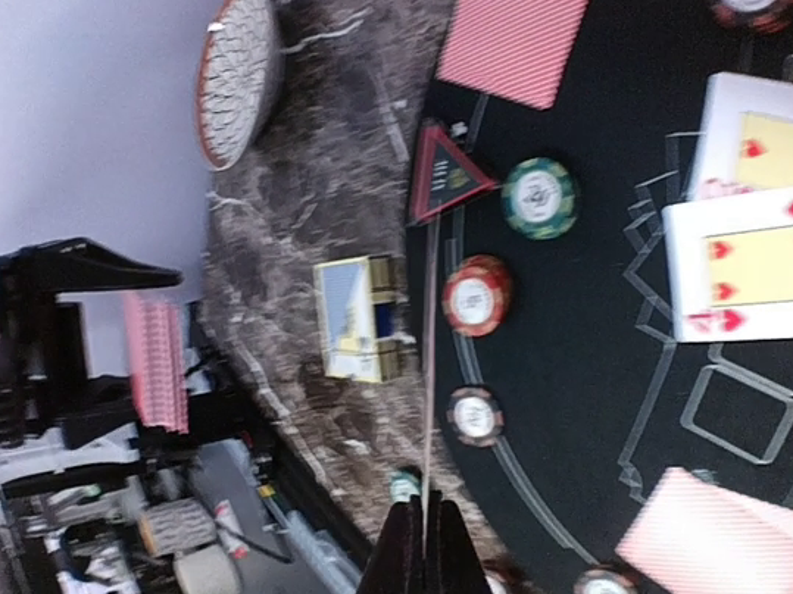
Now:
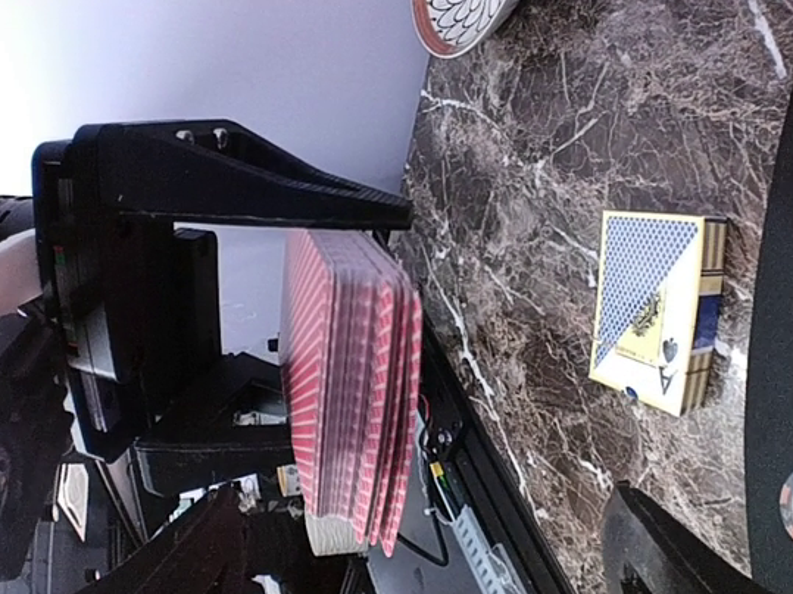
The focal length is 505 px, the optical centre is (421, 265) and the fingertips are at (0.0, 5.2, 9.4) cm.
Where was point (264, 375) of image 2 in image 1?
[117, 382]
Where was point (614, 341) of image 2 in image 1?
[337, 347]
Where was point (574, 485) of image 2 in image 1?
[351, 460]
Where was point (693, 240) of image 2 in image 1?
[363, 271]
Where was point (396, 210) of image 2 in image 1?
[175, 277]
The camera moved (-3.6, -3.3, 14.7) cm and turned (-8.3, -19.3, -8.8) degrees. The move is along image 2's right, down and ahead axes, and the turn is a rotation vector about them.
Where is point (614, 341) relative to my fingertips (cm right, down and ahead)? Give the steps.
Same point in image 1: (337, 347)
Lens distortion: too large to triangulate
Estimated depth ~ 24.1 cm
Right of the camera ~ 9.7 cm
Down from the camera ~ 3.8 cm
From the fingertips = (right, down, depth) - fingertips = (9.7, 3.8, 24.1) - (0.0, 5.2, 9.4) = (9.7, -1.4, 14.7) cm
Would the fingertips close on that exact spot? no
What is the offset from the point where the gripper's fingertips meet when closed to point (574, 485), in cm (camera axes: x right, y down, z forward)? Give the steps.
Same point in image 1: (351, 460)
Lens distortion: too large to triangulate
Estimated depth ~ 29.3 cm
Right of the camera ~ 9.8 cm
Down from the camera ~ 14.1 cm
From the fingertips = (right, down, depth) - fingertips = (9.8, 14.1, 29.3) - (0.0, 5.2, 9.4) = (9.8, 8.9, 19.9) cm
Would the fingertips close on that exact spot? no
